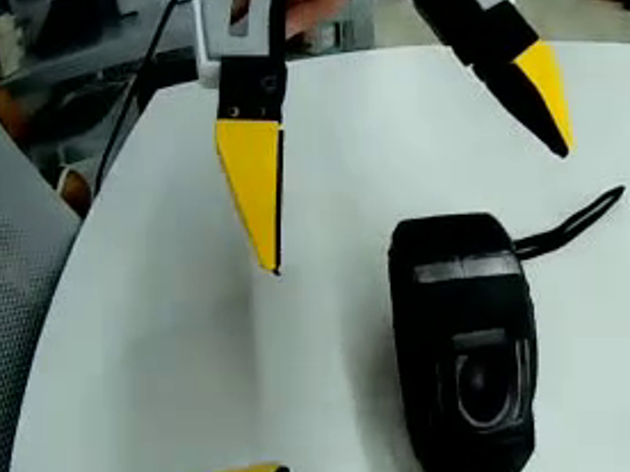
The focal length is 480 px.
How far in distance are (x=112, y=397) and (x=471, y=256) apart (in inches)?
7.71

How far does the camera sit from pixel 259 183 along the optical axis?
152 mm

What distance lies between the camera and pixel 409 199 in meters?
0.318

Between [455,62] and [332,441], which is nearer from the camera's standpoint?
[332,441]

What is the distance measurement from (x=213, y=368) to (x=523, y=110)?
18.6cm

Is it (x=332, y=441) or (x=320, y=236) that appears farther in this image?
(x=320, y=236)

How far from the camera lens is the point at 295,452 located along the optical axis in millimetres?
193

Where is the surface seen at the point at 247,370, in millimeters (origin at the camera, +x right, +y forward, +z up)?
(-36, 231, -65)

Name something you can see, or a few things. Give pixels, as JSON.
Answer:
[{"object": "thin black cord", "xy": [564, 226]}]

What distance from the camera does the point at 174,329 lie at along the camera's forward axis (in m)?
0.260

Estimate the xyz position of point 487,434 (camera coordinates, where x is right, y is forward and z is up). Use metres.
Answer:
(0.055, 0.147, -0.069)

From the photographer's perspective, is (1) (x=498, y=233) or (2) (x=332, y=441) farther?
(2) (x=332, y=441)

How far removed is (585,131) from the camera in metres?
0.357

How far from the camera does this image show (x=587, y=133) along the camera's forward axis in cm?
35.4

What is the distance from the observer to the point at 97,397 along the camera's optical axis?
0.758 ft

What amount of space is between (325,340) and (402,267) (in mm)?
92

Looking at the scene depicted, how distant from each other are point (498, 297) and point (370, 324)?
0.348ft

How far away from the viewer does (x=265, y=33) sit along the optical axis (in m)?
0.152
